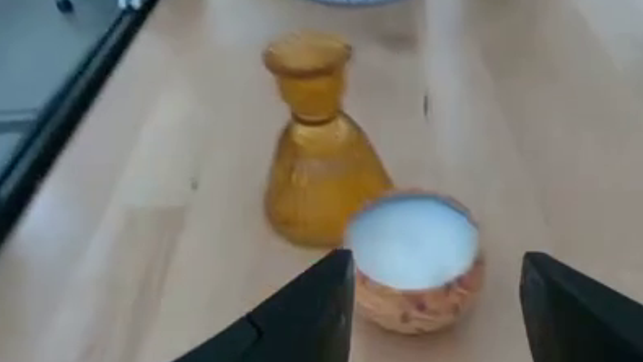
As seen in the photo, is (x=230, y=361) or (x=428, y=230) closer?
(x=230, y=361)

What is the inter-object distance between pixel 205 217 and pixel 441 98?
16.8 centimetres

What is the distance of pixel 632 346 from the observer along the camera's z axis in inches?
2.47

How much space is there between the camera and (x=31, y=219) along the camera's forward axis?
1.007 feet

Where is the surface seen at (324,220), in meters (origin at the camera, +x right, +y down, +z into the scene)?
(0.003, 0.019, 0.259)

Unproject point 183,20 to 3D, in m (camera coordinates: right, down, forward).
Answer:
(-0.115, -0.137, 0.474)

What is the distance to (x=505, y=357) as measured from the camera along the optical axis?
208 mm

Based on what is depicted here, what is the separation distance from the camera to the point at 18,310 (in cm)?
26.2

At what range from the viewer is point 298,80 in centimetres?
22.7

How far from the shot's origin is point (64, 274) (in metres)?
0.274

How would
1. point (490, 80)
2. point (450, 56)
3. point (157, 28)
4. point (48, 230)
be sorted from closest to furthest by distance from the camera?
point (48, 230) < point (490, 80) < point (450, 56) < point (157, 28)

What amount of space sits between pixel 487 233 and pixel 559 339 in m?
0.180

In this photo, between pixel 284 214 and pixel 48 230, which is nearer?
pixel 284 214

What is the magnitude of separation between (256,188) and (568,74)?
0.228 meters

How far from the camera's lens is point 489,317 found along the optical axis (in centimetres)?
22.3

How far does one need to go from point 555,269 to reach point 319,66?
0.503ft

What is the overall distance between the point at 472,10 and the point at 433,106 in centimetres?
14.5

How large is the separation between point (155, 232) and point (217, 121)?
96 millimetres

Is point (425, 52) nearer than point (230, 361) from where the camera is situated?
No

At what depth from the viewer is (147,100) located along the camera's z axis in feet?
1.260

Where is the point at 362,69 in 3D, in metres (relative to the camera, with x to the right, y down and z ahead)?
(0.030, -0.080, 0.385)

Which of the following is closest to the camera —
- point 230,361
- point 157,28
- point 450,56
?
point 230,361

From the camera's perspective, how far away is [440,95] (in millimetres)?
351
